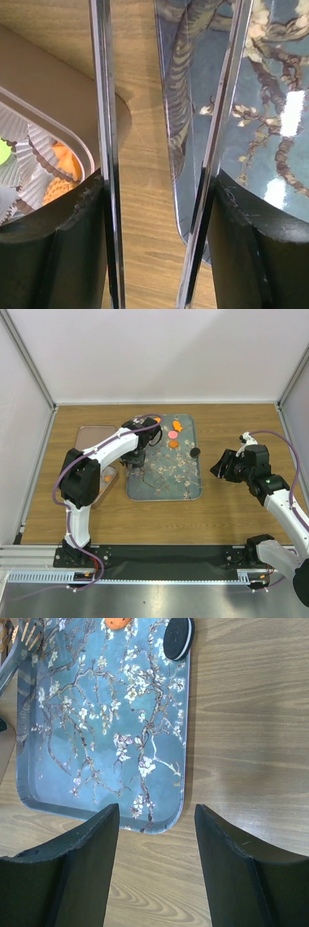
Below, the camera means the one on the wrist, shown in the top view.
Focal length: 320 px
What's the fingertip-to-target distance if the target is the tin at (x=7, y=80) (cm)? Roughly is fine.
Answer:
10 centimeters
